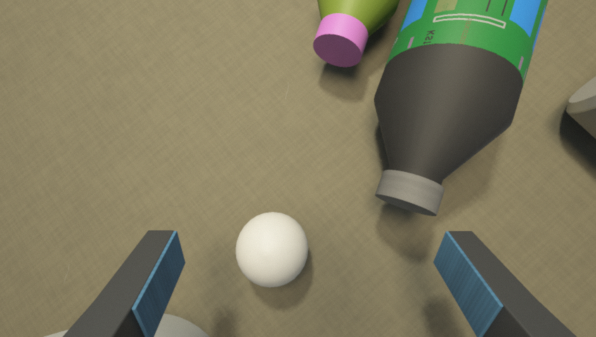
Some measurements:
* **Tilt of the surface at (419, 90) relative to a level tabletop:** 45°
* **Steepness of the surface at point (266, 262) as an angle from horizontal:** 12°
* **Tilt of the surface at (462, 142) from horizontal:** 39°
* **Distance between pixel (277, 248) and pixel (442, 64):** 11.1 cm
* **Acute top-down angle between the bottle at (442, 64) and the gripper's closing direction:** 69°
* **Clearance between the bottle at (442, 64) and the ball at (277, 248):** 4.3 cm
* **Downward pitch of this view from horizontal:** 80°
